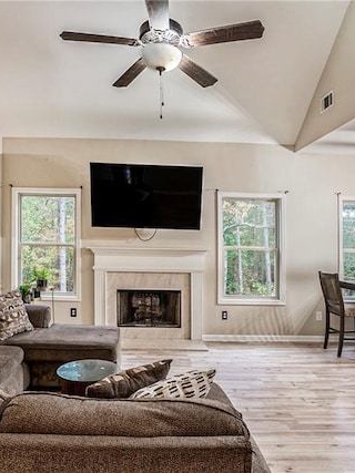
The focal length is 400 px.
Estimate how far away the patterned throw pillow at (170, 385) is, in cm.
160.5
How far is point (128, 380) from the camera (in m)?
1.60
